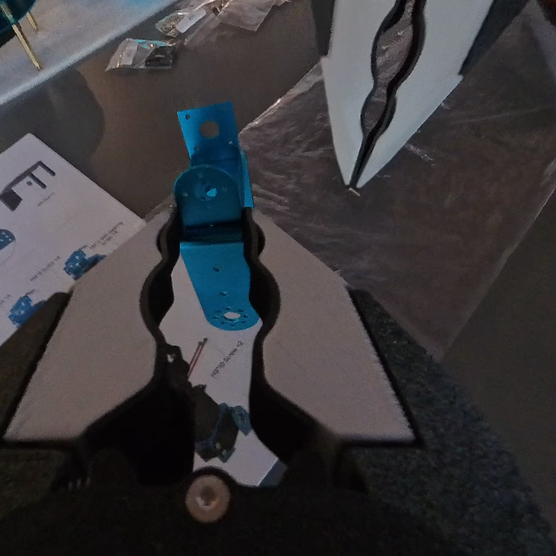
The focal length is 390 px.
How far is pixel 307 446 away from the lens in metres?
0.07

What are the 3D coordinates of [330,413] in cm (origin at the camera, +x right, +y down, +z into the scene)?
(0.8, 2.3, 7.1)

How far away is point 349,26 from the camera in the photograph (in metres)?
0.17

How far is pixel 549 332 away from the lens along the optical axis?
0.20 metres

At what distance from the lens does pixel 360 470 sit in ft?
0.21

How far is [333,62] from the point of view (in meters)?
0.17

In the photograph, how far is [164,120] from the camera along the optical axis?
0.27m

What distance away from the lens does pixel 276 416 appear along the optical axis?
0.07 m

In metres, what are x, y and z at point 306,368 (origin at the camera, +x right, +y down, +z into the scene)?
(0.004, 0.017, 0.078)

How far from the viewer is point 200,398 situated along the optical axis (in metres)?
0.18

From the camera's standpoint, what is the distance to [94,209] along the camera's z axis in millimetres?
236

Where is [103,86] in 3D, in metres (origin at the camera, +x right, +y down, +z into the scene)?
(-0.149, -0.163, 0.294)
